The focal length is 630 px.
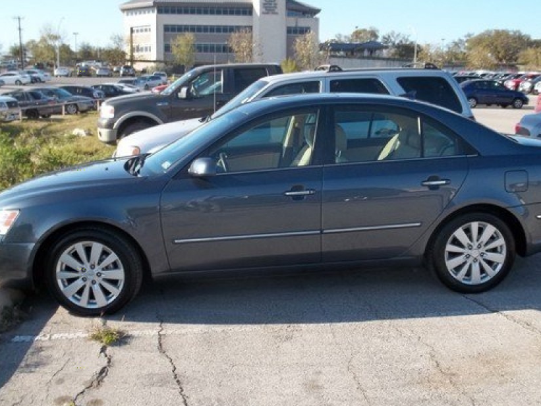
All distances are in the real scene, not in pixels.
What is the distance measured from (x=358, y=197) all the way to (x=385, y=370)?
1.42m

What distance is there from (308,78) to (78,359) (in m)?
5.21

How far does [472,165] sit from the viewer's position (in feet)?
16.5

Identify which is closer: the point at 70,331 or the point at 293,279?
the point at 70,331

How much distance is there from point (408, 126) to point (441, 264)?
3.76 feet

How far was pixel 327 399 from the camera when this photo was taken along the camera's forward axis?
3605mm

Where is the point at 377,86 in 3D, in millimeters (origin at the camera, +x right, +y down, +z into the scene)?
(1382, -1506, 8097)

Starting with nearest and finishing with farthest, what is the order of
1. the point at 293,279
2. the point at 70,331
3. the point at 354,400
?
the point at 354,400 → the point at 70,331 → the point at 293,279

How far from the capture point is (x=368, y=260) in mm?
4987

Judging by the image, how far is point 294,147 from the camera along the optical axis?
16.5 ft

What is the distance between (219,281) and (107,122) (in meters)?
7.29

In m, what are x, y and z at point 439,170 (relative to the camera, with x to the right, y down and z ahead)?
(1.34, -0.26, 4.99)

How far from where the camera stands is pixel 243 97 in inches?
349

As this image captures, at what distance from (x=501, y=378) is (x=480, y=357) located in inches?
11.0

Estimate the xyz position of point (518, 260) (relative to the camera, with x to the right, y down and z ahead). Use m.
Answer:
(2.39, 0.55, 6.03)

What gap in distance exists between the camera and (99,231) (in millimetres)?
4686

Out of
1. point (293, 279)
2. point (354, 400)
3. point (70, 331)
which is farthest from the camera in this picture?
point (293, 279)

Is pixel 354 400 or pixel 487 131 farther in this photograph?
pixel 487 131

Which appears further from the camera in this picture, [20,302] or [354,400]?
[20,302]

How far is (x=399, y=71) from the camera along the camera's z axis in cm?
828

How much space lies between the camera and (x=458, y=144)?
16.8ft

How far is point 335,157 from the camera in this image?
194 inches

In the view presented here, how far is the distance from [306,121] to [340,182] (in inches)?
23.0
